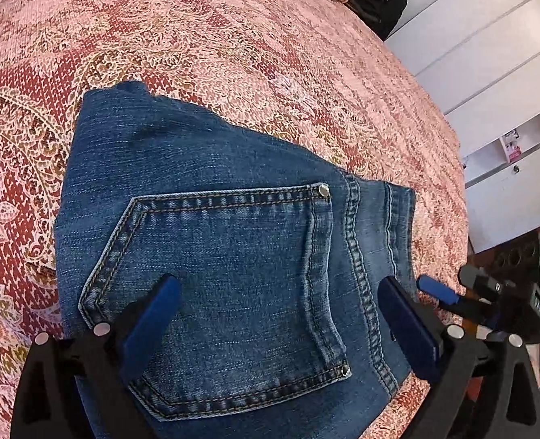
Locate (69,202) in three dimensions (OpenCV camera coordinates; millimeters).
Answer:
(-93, -7, 88)

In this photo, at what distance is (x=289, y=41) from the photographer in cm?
33.3

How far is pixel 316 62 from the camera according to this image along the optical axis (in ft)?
1.15

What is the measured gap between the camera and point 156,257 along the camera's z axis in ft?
0.34

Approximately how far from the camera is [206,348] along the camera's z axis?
99 millimetres

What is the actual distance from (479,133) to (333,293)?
2406mm

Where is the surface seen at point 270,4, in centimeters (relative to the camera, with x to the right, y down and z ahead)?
(-0.4, -44.8, 37.7)

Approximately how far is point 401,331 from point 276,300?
0.07m

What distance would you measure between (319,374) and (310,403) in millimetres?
19

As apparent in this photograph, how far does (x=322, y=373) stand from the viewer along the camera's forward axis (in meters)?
0.12

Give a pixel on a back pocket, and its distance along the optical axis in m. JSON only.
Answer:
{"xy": [229, 296], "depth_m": 0.114}

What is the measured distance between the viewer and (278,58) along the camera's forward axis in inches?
11.16

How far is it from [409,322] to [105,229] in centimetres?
13.0

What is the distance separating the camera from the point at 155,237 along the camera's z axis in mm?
104

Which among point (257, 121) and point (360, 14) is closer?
point (257, 121)

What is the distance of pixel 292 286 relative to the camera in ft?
0.44

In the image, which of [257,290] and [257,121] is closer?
[257,290]
